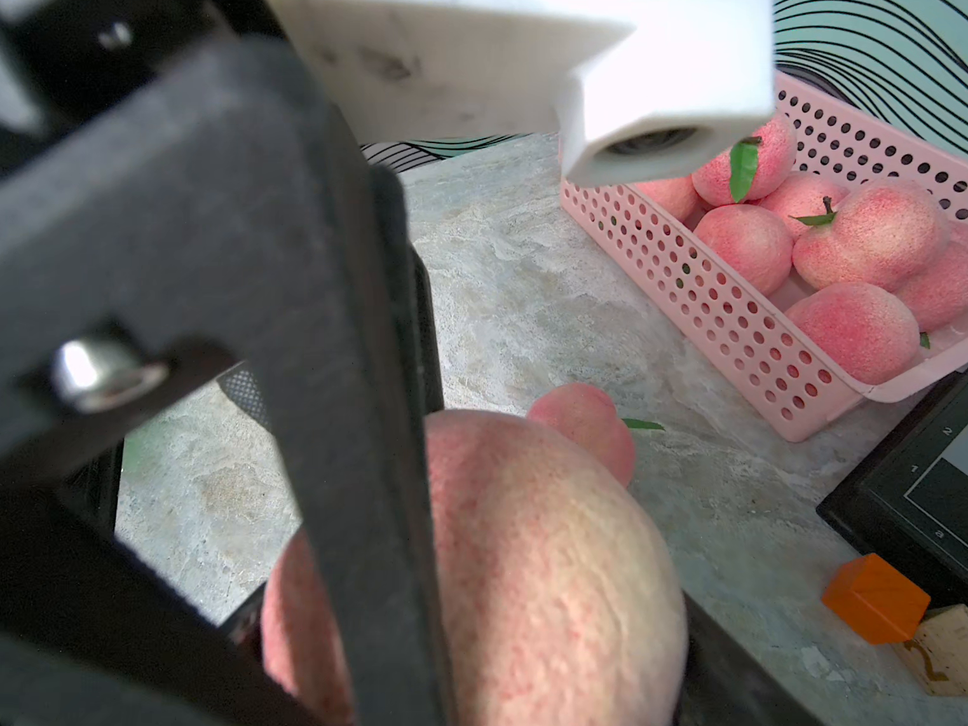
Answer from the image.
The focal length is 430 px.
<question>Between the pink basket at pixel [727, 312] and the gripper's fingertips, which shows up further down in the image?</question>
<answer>the gripper's fingertips</answer>
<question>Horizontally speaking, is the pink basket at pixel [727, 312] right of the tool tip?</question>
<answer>yes</answer>
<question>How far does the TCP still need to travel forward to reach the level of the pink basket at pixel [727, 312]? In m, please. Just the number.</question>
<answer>0.237</answer>
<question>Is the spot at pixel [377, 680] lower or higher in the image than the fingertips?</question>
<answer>lower</answer>
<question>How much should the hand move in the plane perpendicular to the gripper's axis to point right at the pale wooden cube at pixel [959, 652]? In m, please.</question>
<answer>right 0.252, down 0.133</answer>
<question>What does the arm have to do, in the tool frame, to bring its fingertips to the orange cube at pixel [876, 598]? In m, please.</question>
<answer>right 0.225, down 0.124, forward 0.092</answer>
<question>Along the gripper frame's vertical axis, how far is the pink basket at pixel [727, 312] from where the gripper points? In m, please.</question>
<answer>down 0.026</answer>
